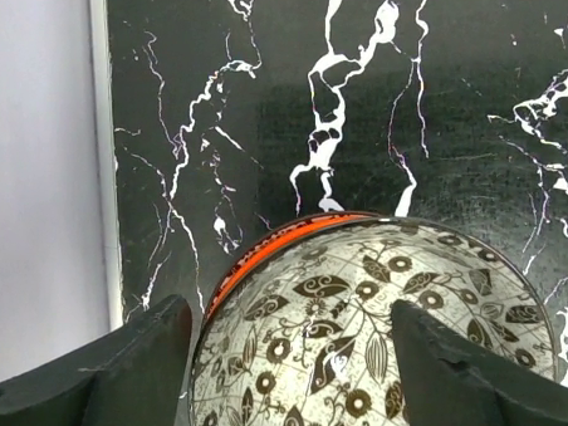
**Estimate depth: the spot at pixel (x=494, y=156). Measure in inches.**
9.6in

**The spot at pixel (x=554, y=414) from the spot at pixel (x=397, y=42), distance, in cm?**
21.8cm

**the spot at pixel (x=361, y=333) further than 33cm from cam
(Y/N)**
N

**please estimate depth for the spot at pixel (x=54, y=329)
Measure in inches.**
9.4in

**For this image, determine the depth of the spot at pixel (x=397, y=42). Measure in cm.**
24.8cm

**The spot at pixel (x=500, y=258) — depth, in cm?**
13.9cm

